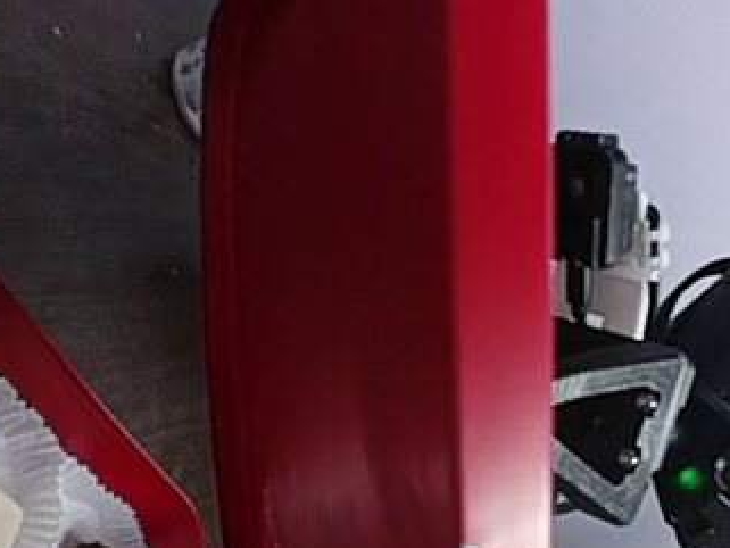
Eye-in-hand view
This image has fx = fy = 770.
How far off is the spot at (39, 214) from whoever took this picture? (in mm) Digits only. 376
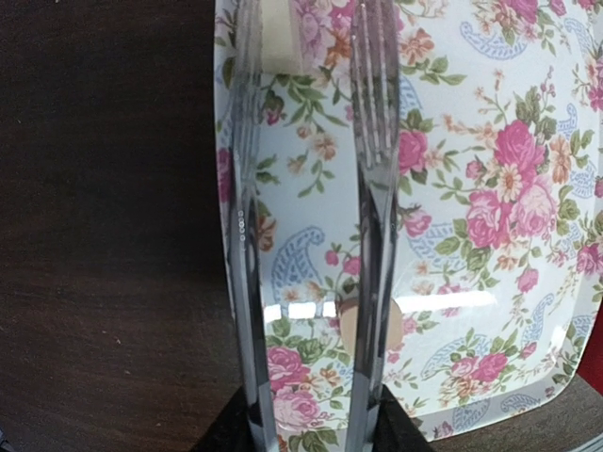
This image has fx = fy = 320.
How far off is the spot at (45, 272) from whoever took this picture? (in mm) Digits only. 124
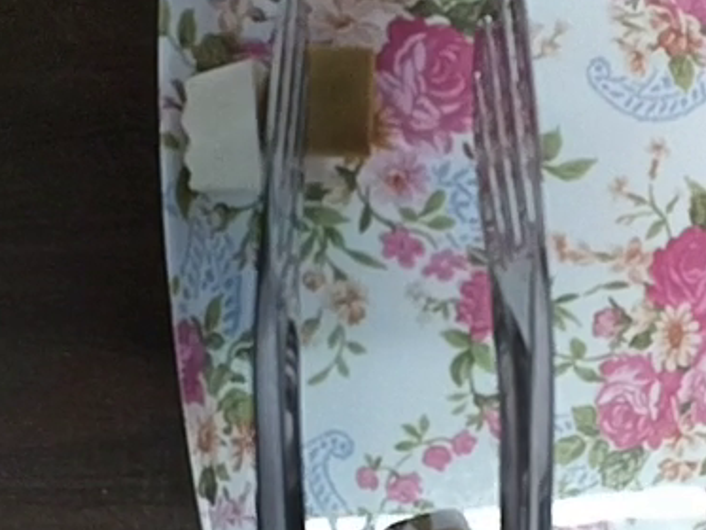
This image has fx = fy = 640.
How far off is the spot at (50, 61) from whoever took this picture? (in mm) Digits only. 141
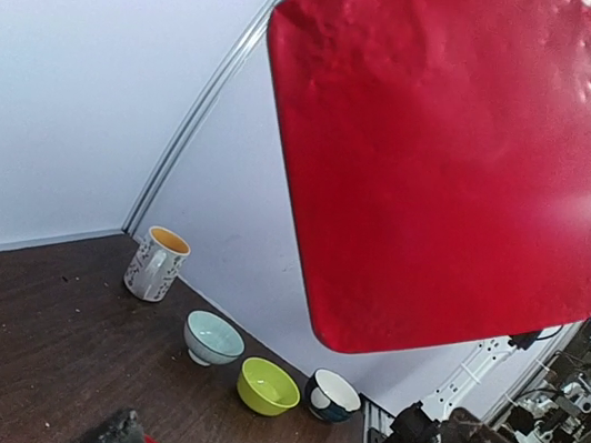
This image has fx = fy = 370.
How far off is the spot at (381, 255) from whoever took this picture? (in mm) Digits only. 176
